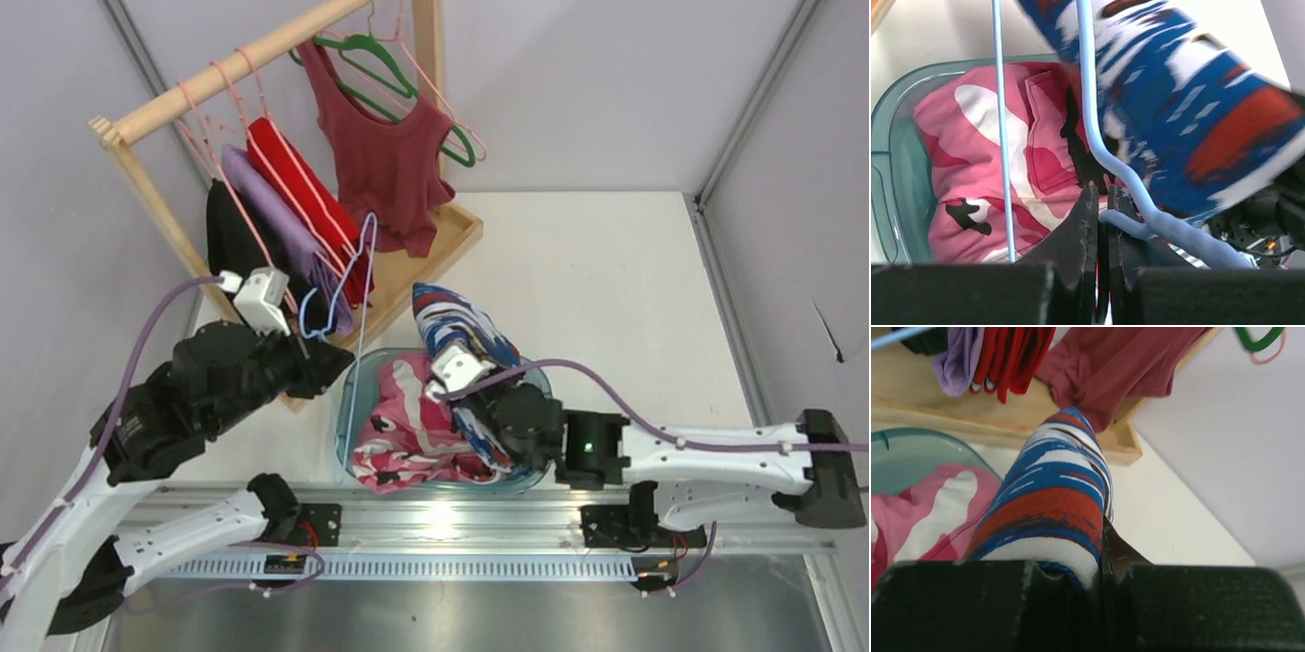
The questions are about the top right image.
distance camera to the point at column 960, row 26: 0.48m
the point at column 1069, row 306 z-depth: 0.05m
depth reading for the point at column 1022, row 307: 0.03m
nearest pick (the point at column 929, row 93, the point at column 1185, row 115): the point at column 1185, row 115
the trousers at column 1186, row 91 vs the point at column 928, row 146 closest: the trousers at column 1186, row 91
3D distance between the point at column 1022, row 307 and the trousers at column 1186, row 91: 0.23m
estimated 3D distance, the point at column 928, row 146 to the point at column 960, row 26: 0.16m
